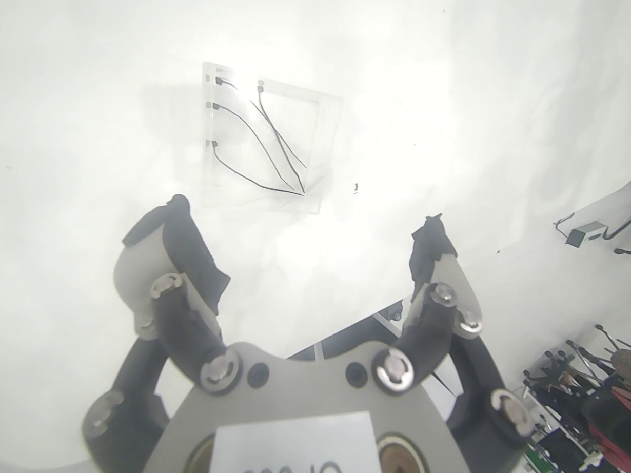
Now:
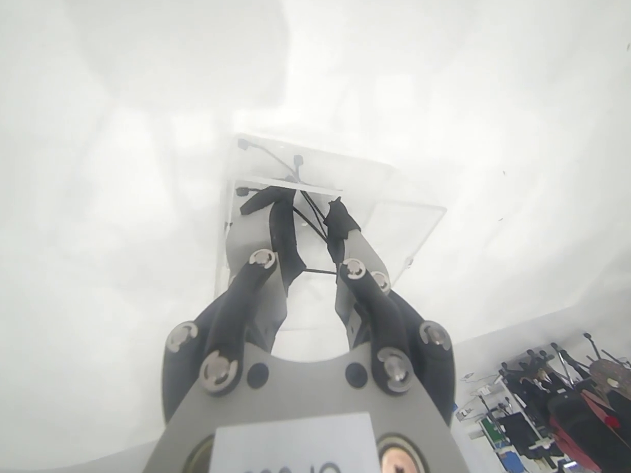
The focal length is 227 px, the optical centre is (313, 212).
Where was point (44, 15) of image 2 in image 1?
[96, 6]
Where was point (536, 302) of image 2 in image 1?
[483, 234]
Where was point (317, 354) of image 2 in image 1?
[301, 296]
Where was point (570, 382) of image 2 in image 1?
[597, 381]
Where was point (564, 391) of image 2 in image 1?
[593, 392]
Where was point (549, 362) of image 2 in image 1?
[571, 363]
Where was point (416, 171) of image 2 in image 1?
[336, 103]
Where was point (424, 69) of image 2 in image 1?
[319, 29]
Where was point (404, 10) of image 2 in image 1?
out of view
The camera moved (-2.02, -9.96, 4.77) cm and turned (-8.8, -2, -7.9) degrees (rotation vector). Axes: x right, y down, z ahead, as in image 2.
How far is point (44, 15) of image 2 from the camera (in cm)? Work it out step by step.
Same point in image 1: (96, 6)
Lens distortion: small
Corrected for the turn = (96, 6) rotated by (8.8, 2, 7.9) degrees = (110, -94)
Shift in y = -94 − 15 = -109 px
Pixels from centre = -94 − 212 = -306 px
Depth = (focal length × move down − pixels from centre × move ahead) / shift = (227 × (-9.96) − (-306) × 4.77) / (-109) = (-2260.92 − (-1459.62)) / (-109) = -801.3 / (-109) = 7.4 cm
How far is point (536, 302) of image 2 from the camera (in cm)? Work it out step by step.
Same point in image 1: (483, 234)
Lens distortion: small
Corrected for the turn = (483, 234) rotated by (8.8, 2, 7.9) degrees = (491, 223)
Shift in y = 223 − 302 = -79 px
Pixels from centre = 223 − 212 = 11 px
Depth = (focal length × move down − pixels from centre × move ahead) / shift = (227 × (-9.96) − 11 × 4.77) / (-79) = (-2260.92 − 52.47) / (-79) = -2313.39 / (-79) = 29.3 cm
